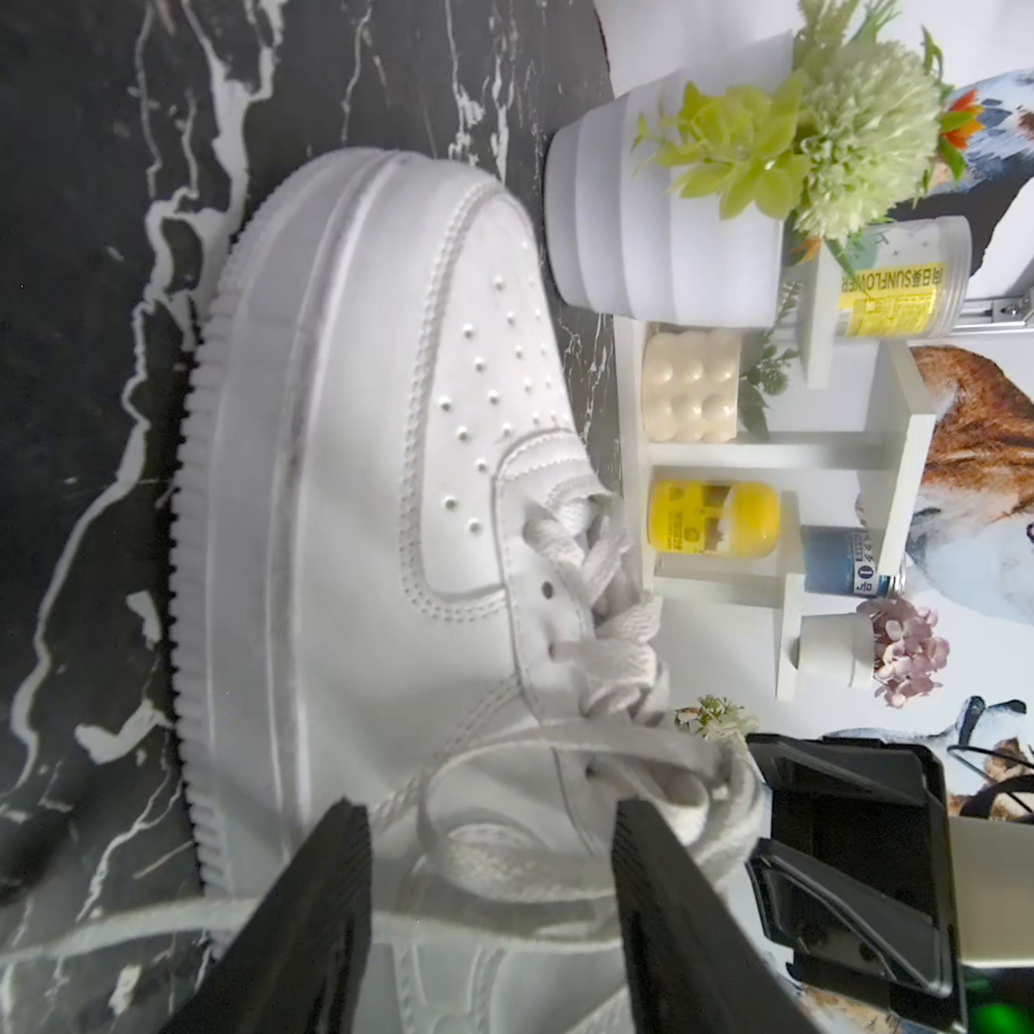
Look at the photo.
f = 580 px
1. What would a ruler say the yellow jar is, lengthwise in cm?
About 12.4 centimeters
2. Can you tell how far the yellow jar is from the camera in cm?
About 56.3 centimeters
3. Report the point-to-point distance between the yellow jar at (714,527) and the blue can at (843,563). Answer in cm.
About 11.9 centimeters
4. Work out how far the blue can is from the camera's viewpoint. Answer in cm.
About 54.3 centimeters
